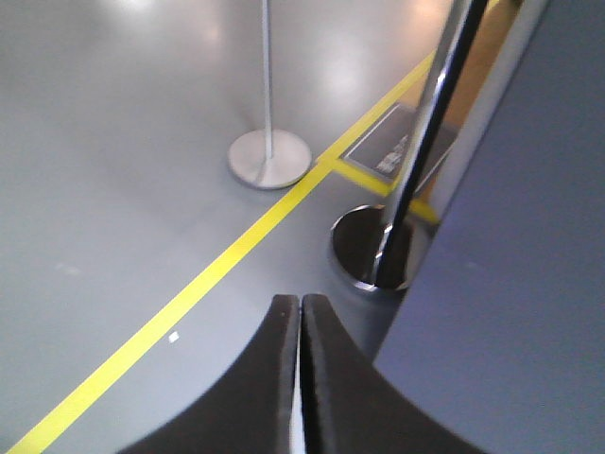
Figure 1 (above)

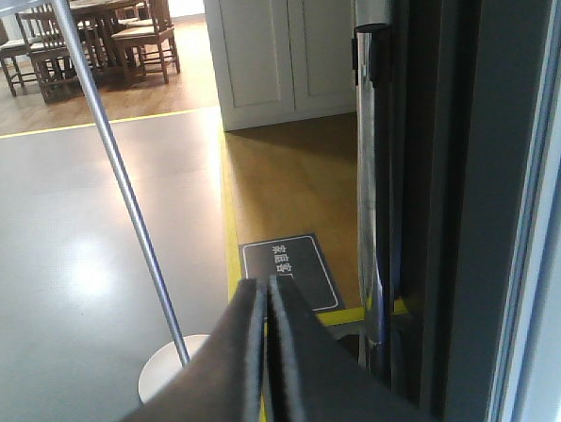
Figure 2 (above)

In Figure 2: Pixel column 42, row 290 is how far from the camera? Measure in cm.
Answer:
169.6
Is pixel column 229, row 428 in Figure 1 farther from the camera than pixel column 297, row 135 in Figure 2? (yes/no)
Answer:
no
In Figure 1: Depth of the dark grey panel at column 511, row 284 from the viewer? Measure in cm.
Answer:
60.8
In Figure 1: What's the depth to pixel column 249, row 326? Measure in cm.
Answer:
113.9
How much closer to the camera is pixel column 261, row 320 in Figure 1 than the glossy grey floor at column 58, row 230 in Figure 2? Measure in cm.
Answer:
92.8
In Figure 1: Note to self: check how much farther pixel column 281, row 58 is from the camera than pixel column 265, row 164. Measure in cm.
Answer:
61.9
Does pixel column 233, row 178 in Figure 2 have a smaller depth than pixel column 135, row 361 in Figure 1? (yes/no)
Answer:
no
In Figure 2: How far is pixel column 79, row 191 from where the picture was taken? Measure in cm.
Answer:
242.8
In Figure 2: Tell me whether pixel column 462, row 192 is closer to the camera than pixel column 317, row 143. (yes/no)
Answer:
yes
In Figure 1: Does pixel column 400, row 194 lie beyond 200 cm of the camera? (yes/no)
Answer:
no
